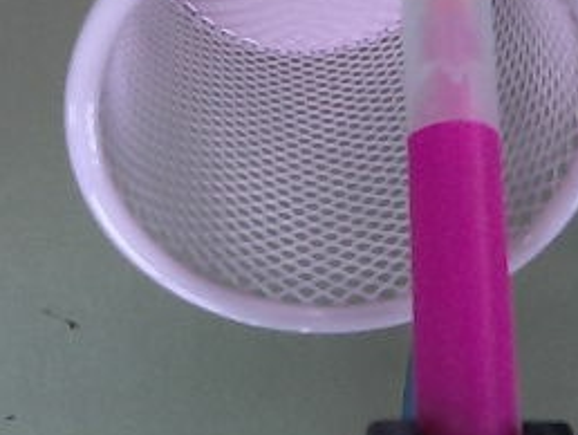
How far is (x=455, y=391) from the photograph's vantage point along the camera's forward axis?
5.92 inches

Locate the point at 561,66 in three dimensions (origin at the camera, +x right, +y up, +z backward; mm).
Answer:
(48, 26, -179)

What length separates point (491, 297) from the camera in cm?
15.4

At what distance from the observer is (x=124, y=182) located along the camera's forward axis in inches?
7.07

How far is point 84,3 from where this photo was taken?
25.8cm

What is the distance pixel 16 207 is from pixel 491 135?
0.565ft

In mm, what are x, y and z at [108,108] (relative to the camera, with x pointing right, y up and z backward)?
(-30, 18, -175)

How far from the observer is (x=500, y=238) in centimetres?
15.9

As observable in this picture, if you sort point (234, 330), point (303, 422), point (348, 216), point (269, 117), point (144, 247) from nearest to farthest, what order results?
point (144, 247)
point (348, 216)
point (269, 117)
point (234, 330)
point (303, 422)

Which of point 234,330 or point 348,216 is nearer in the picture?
point 348,216

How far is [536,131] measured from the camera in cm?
19.0

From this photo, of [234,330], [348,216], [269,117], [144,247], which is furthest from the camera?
[234,330]

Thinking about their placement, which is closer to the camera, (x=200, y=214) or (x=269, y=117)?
(x=200, y=214)

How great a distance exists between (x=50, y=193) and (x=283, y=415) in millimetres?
116

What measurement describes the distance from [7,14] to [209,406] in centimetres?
15.1

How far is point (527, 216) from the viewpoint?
0.19 metres

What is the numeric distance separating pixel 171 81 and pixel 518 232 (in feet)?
0.27

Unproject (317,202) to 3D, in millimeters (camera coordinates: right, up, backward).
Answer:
(6, 3, -219)

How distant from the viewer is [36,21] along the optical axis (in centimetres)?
26.1

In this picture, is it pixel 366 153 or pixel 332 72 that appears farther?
pixel 332 72

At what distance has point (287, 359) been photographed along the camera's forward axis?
0.34 m

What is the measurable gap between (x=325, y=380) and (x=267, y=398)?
0.02 m

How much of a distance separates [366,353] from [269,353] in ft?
0.10
